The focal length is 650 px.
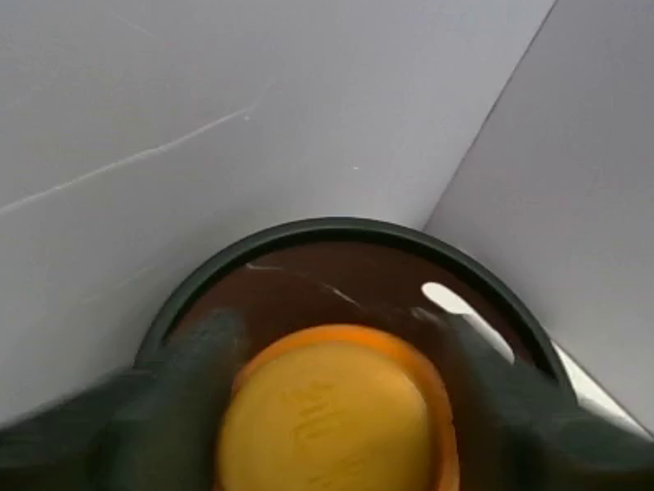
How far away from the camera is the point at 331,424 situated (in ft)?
0.33

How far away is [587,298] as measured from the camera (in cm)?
52.5

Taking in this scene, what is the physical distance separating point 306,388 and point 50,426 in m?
0.04

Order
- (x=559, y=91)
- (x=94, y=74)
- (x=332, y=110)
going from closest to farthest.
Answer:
(x=94, y=74) < (x=332, y=110) < (x=559, y=91)

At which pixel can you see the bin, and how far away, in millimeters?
[342, 229], 311 millimeters

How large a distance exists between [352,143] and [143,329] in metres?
0.15

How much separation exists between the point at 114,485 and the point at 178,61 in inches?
6.33

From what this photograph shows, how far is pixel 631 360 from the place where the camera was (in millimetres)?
524

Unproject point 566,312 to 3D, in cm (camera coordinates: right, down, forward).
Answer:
(21.0, 5.9, 55.3)

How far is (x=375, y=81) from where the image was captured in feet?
1.06

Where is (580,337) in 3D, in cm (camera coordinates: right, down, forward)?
(22.4, 8.1, 55.6)

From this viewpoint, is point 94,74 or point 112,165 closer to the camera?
point 94,74

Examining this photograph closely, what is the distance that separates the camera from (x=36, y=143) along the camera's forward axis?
195 millimetres

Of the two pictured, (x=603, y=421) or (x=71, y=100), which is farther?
(x=71, y=100)

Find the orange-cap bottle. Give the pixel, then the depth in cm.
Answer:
[331, 455], 9.8 cm

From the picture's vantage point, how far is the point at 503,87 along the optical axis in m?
0.48

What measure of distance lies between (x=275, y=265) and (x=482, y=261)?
337mm

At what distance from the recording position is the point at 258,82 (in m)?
0.25

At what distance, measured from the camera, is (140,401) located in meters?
0.09
